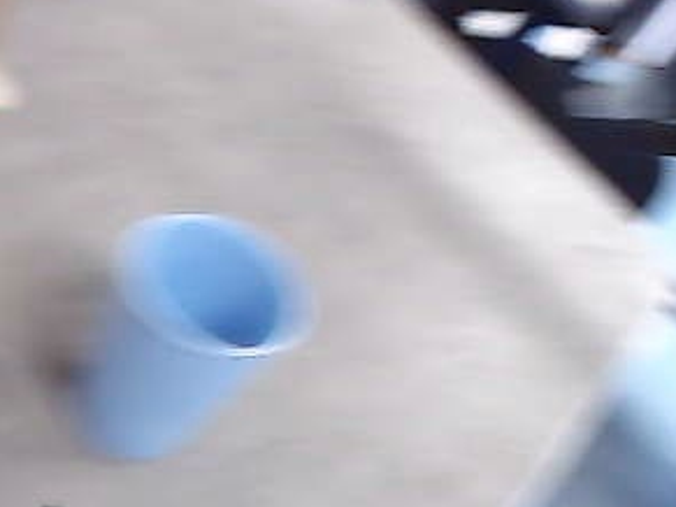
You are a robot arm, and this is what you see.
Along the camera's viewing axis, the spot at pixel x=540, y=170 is 94cm out.
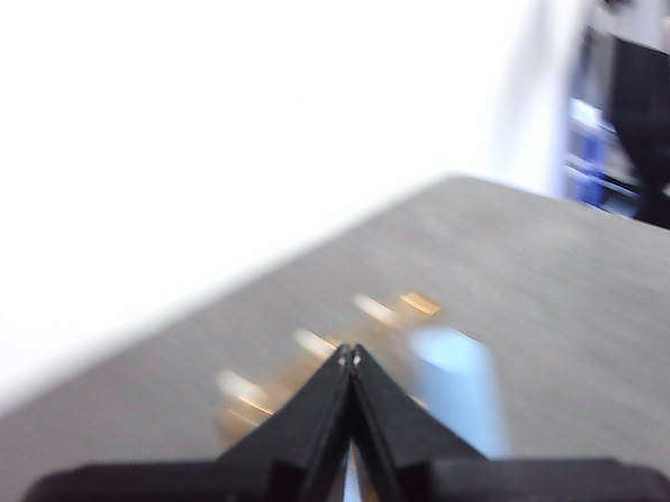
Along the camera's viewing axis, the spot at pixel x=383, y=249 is 90cm out.
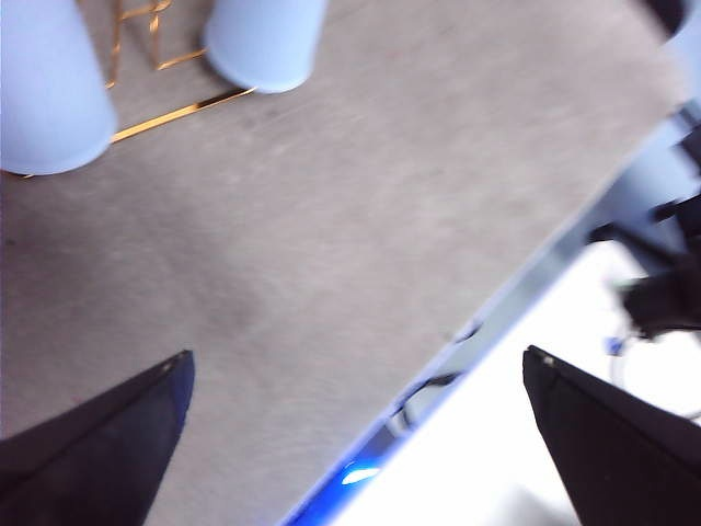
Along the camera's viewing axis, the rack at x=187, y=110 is 40cm out.
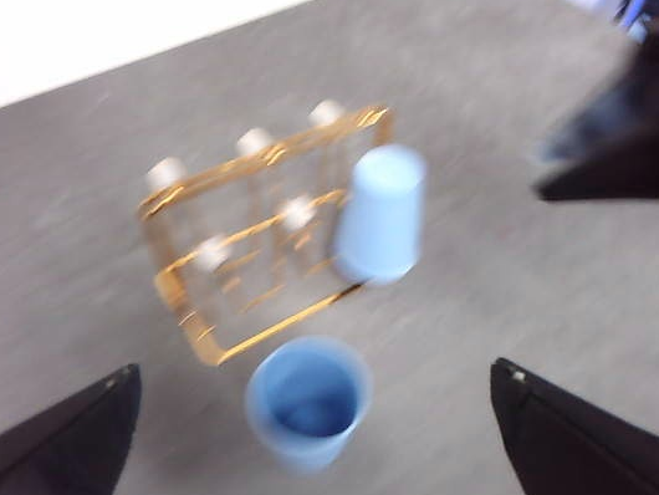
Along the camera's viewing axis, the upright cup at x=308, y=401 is 49cm out.
